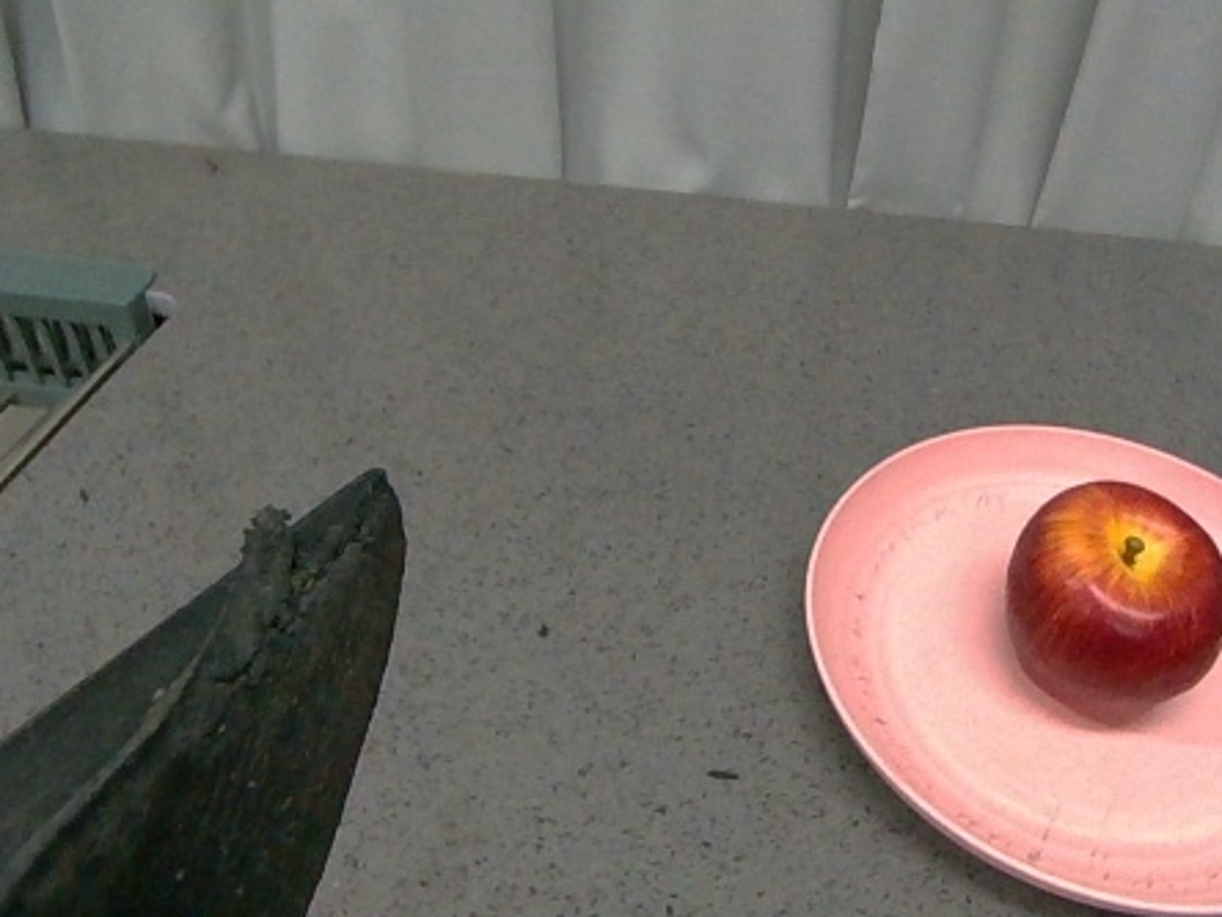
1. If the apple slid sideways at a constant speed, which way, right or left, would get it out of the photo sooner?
Right.
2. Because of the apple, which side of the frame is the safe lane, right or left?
Left.
